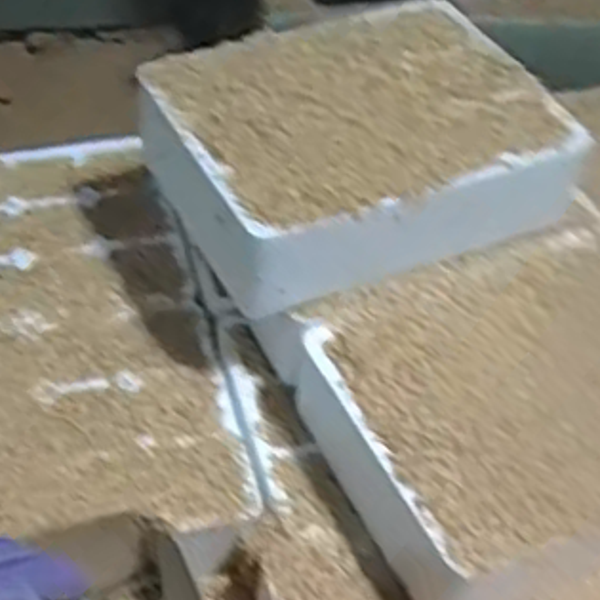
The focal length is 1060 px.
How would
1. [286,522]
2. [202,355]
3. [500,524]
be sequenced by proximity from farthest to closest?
[202,355]
[286,522]
[500,524]

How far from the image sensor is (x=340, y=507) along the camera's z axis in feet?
2.165

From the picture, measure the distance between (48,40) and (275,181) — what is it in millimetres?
1675

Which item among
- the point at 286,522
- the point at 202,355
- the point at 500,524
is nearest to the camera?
the point at 500,524

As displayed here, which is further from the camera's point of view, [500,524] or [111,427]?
[111,427]

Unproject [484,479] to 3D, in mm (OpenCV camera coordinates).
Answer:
(101, 99, 596)

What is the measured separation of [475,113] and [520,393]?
0.185 m

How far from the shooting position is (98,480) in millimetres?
650

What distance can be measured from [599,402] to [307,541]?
0.619ft

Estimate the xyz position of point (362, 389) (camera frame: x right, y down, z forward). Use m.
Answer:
(0.037, 0.053, 0.633)

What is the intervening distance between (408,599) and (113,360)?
249mm

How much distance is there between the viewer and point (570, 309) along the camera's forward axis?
0.686 metres

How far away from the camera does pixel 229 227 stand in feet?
2.077

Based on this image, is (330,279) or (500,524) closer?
(500,524)

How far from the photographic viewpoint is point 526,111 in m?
0.702

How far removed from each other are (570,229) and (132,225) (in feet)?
1.036

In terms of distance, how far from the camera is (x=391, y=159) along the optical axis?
0.652m

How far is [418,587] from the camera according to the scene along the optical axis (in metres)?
0.598

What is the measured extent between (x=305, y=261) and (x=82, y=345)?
184 mm

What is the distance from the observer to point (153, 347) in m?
0.723

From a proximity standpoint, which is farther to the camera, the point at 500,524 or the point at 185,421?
the point at 185,421

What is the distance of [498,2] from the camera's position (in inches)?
67.14

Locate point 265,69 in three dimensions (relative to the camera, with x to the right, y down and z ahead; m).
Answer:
(-0.023, -0.152, 0.702)
